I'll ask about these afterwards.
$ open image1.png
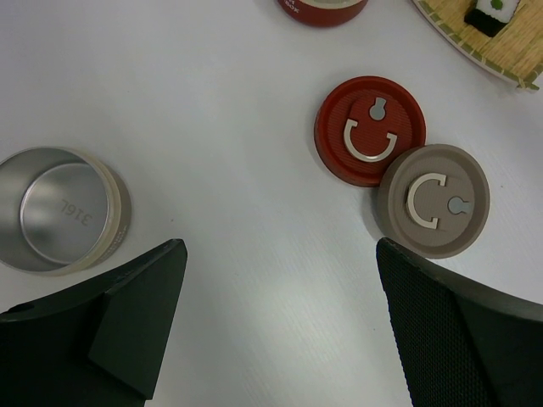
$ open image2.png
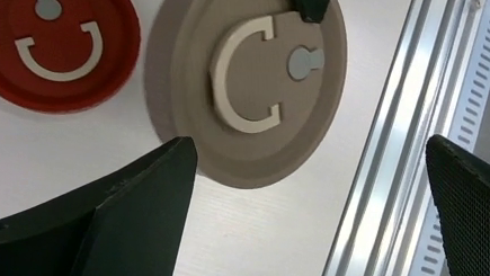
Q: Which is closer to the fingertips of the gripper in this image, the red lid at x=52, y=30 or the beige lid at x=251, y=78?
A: beige lid
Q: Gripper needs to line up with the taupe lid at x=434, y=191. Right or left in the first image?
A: right
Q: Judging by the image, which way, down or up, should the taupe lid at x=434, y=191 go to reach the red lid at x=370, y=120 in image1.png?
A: up
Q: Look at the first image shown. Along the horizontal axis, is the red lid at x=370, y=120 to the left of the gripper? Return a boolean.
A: false
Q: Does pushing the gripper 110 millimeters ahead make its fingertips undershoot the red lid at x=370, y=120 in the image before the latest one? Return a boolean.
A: true
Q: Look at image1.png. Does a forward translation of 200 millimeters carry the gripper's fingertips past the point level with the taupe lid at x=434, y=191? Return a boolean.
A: true
